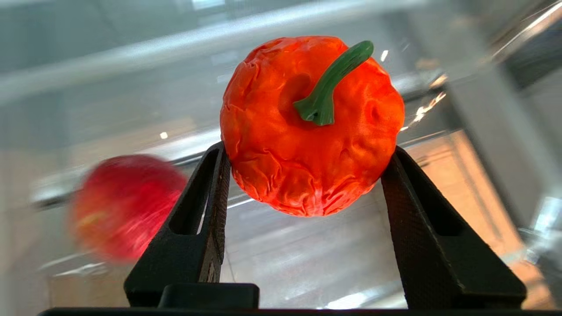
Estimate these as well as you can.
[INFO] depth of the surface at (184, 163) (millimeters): 298
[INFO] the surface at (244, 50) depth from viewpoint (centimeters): 31.1
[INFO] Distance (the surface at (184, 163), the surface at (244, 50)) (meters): 0.140
